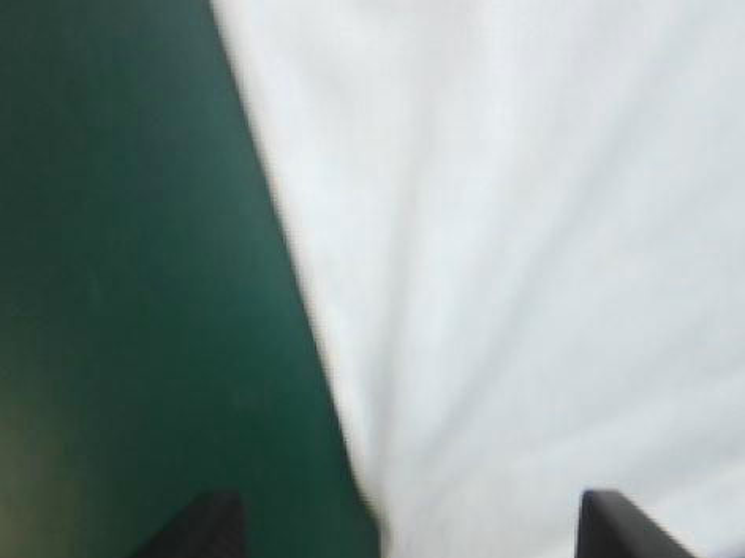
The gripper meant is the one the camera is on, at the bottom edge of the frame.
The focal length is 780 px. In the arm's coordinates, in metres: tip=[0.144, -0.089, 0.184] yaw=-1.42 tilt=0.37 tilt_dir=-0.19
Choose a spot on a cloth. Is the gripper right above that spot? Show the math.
Cloth: pixel (603, 237)
Spot straight below the gripper: (367, 445)
Gap right in the image ~ 0.071 m
Gap up in the image ~ 0.058 m
Image right, in the arm's axes = (cos(yaw), sin(yaw)) = (cos(-1.42), sin(-1.42)) = (0.150, -0.989)
Image up, in the arm's axes = (-sin(yaw), cos(yaw)) = (0.989, 0.150)
Move = gap right * image right + gap up * image up = 0.071 * (0.150, -0.989) + 0.058 * (0.989, 0.150) = (0.068, -0.062) m
New position = tip + move = (0.144, -0.089) + (0.068, -0.062) = (0.212, -0.151) m
Distance to move = sqrt(0.068**2 + (-0.062)**2) = 0.092 m
Lined up (within 0.02 m)? 0.092 >= 0.02, so no
